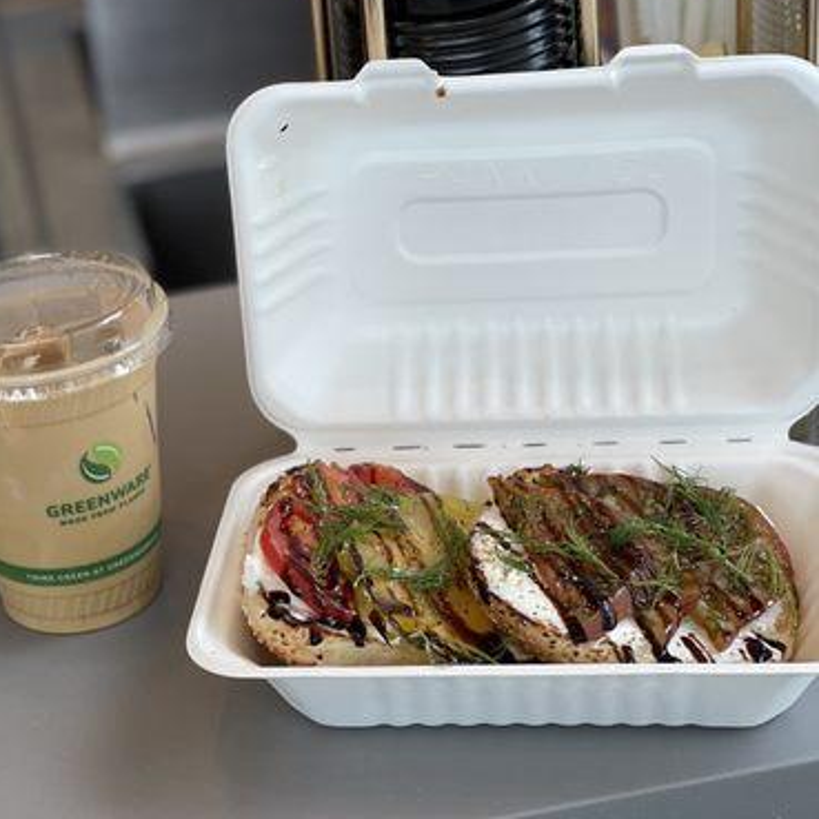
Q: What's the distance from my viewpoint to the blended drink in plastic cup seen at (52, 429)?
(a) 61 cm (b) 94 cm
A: (b)
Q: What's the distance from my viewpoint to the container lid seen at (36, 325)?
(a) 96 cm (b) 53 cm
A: (a)
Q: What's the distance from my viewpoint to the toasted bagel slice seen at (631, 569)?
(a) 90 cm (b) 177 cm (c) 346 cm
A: (a)
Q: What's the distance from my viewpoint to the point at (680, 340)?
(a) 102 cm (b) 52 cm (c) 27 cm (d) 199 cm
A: (a)
